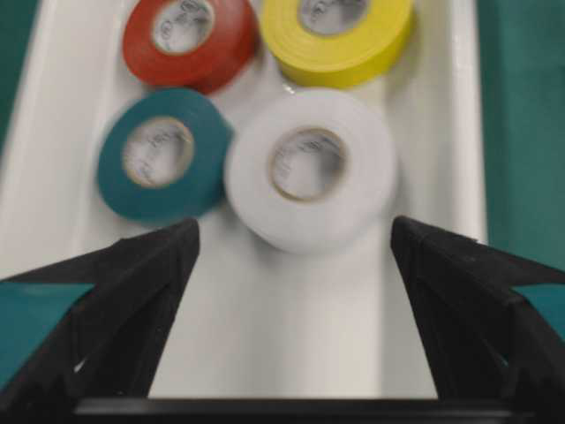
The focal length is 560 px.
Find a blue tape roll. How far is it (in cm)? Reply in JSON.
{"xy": [138, 199], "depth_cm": 27.3}
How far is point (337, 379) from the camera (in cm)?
23.8
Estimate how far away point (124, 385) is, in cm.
12.4
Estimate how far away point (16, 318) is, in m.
0.092
